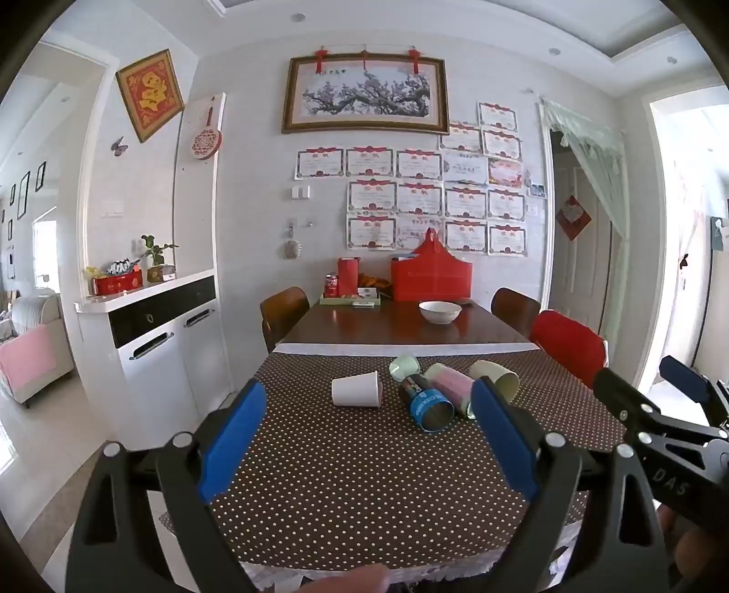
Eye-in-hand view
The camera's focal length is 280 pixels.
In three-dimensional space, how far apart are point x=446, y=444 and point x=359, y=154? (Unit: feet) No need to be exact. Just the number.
5
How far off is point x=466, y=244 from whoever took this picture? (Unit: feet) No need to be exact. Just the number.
5
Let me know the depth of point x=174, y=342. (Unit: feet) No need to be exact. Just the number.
4
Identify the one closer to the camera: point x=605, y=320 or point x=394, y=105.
point x=394, y=105
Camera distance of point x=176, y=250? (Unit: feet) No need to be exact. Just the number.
5
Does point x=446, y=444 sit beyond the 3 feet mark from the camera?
no
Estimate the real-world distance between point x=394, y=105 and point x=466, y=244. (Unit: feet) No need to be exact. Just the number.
3
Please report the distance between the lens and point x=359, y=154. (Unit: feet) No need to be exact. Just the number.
5
